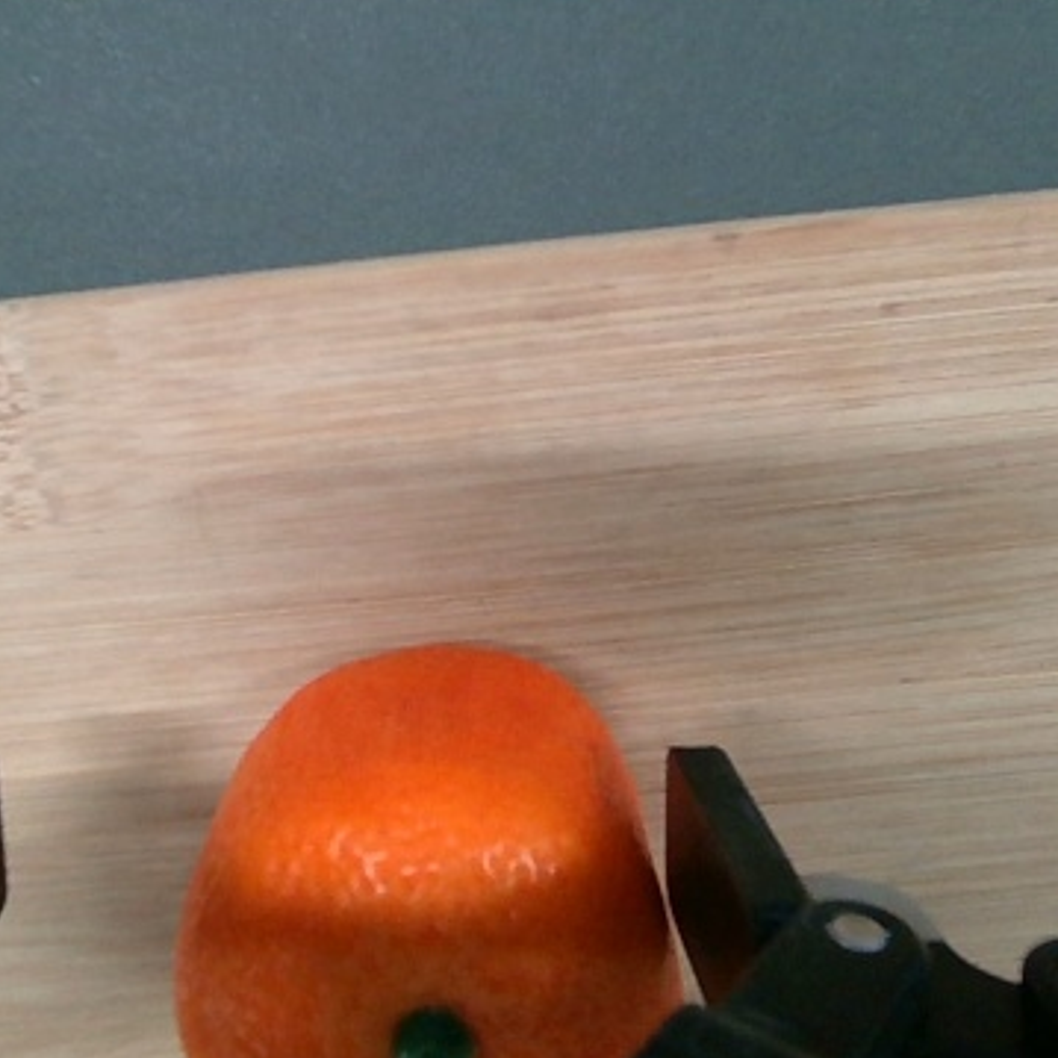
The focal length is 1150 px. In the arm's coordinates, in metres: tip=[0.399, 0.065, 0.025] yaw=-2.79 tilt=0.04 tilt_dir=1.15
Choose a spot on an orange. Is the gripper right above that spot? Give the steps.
Orange: pixel (422, 909)
Going straight down, the gripper lands at: (338, 824)
Gap right in the picture: about 0.013 m
Gap up in the picture: about 0.008 m, ignoring height (the point only appears below the landing spot because of the viewpoint)
Picture right, in the arm's axes = (cos(yaw), sin(yaw)) = (cos(-2.79), sin(-2.79)) = (-0.939, -0.344)
Picture up, in the arm's axes = (-sin(yaw), cos(yaw)) = (0.344, -0.939)
Move = gap right * picture right + gap up * picture up = 0.013 * (-0.939, -0.344) + 0.008 * (0.344, -0.939) = (-0.009, -0.012) m
Target = tip + move = (0.399, 0.065) + (-0.009, -0.012) = (0.390, 0.053) m
Distance to move = sqrt((-0.009)^2 + (-0.012)^2) = 0.015 m
Lined up (within 0.02 m)? 0.015 < 0.02, so yes
